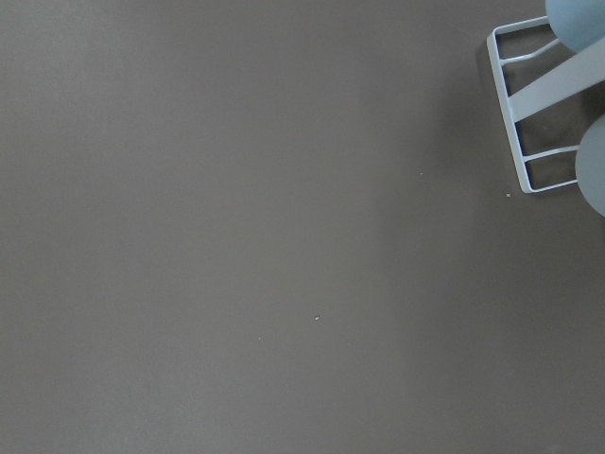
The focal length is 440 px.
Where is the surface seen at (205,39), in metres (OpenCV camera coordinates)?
(-0.081, -0.158, 0.364)

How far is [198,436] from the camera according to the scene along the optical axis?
1.220 ft

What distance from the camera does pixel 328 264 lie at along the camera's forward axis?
0.36 meters

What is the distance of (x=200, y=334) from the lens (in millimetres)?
370

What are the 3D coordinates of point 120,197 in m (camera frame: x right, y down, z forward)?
(-0.154, -0.027, 0.371)

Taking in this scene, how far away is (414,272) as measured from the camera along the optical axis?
359 millimetres

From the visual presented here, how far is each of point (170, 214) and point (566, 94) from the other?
11.72 inches

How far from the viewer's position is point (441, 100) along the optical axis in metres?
0.35

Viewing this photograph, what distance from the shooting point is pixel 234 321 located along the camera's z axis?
368 mm

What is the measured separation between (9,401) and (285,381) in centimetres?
24.3

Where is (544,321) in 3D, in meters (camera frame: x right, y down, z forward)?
(0.194, 0.074, 0.354)

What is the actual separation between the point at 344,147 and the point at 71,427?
33.5 centimetres

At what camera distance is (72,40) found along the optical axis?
14.56 inches

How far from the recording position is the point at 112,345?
14.73 inches

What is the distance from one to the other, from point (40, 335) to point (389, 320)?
298mm

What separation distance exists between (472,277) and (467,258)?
0.052 ft

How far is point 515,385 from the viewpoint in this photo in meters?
0.36

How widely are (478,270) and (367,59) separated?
194 millimetres
